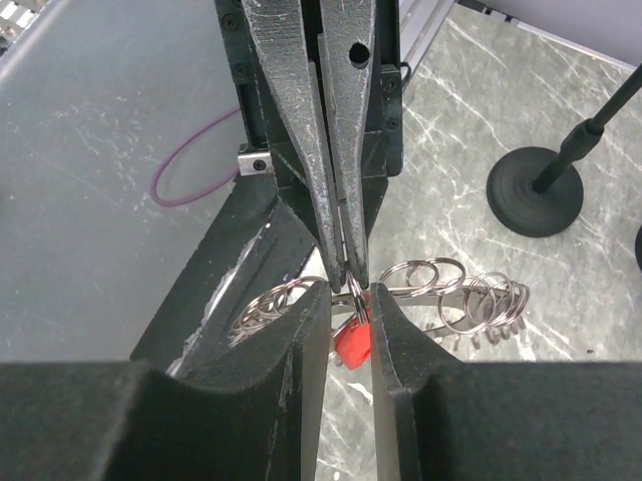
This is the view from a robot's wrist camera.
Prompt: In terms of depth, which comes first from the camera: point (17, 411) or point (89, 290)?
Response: Point (17, 411)

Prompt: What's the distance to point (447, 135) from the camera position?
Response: About 52.4 centimeters

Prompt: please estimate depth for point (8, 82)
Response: About 61.4 centimeters

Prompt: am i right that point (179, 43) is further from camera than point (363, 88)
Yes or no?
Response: Yes

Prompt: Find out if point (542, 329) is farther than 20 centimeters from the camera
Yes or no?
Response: Yes

